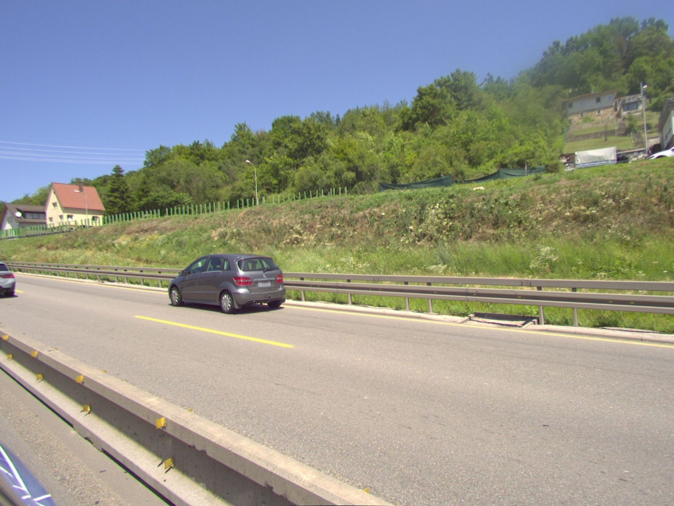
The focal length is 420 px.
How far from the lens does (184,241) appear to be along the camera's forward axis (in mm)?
38215

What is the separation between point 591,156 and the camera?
30876mm

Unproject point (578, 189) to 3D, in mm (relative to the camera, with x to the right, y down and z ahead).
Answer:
(13627, -3482, 23603)

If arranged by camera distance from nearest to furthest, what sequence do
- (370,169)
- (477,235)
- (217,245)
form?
(477,235)
(217,245)
(370,169)

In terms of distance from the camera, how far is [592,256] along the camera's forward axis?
18452 millimetres

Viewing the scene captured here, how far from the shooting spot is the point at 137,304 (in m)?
14.2

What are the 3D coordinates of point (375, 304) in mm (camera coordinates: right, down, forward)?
(1167, 1506, 12736)

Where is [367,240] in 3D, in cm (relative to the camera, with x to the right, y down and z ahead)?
(202, -80, 2747)

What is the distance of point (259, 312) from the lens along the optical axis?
10178 millimetres

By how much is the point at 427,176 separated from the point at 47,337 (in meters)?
46.8

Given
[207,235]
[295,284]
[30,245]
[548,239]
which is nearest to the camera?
[295,284]

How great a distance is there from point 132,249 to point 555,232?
3740cm

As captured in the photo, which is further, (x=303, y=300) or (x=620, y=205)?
(x=620, y=205)

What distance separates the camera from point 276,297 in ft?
33.2

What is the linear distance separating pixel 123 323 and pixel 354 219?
21.8 metres

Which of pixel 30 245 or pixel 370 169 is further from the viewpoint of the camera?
pixel 30 245

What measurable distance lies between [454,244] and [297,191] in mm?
32925

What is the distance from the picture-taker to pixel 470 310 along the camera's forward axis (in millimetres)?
10275

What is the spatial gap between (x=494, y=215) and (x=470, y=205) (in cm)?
236

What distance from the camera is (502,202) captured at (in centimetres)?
2511

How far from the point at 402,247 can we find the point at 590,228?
32.4 ft

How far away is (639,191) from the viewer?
857 inches

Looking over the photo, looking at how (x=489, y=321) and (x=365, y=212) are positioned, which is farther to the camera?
(x=365, y=212)
